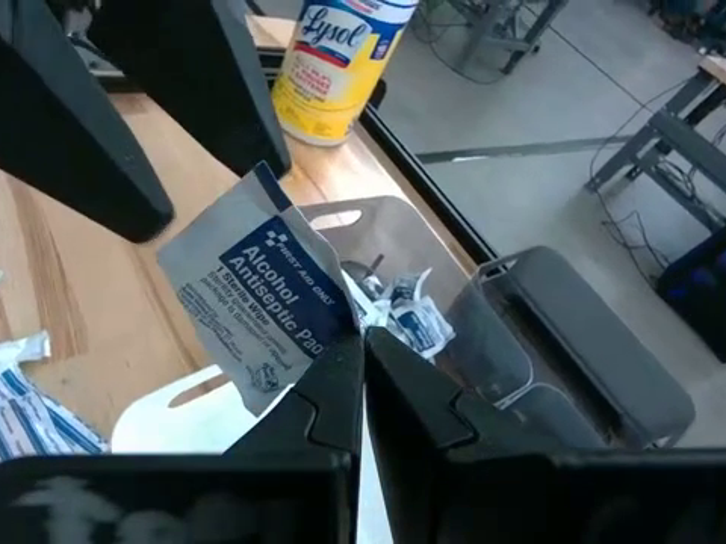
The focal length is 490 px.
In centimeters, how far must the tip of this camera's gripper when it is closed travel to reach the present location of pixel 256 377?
2.8

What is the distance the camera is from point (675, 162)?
9.695 ft

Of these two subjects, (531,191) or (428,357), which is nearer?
(428,357)

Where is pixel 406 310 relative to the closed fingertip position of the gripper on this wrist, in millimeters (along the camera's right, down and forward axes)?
(34, 15, 318)

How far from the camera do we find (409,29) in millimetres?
3434

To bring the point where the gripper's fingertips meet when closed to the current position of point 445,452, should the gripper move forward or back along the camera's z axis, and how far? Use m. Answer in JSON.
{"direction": "back", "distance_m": 0.048}

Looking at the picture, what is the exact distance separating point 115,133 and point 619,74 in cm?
473.4

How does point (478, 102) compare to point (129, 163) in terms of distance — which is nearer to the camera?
point (129, 163)

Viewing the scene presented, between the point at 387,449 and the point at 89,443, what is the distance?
272mm

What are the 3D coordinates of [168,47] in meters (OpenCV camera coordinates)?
(-0.050, -0.058, 0.123)

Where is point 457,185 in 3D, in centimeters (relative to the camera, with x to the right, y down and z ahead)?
(45.2, -42.1, 242.3)

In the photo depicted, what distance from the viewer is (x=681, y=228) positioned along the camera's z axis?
2.956 m

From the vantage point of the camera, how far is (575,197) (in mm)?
2843

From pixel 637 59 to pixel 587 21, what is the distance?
1.859ft

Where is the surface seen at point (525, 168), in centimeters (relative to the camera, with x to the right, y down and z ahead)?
(90.6, -58.1, 283.3)

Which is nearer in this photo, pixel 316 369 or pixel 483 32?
pixel 316 369

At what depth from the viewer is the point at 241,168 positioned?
0.125m

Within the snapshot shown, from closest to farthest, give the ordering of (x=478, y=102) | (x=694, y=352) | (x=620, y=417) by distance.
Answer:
(x=620, y=417) → (x=694, y=352) → (x=478, y=102)

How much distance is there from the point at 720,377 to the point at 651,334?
37.6 centimetres

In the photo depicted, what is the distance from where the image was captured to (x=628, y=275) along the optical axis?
2544 millimetres

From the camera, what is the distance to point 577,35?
4280 millimetres

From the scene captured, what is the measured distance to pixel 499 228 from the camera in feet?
7.680

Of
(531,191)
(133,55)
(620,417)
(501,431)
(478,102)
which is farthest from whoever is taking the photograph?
(478,102)

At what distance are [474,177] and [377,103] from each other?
192.0cm

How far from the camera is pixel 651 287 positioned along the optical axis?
255.9 cm

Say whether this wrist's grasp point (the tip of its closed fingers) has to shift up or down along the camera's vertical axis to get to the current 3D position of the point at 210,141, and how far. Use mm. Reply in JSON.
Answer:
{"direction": "up", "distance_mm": 52}

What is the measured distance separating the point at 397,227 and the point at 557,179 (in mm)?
2721
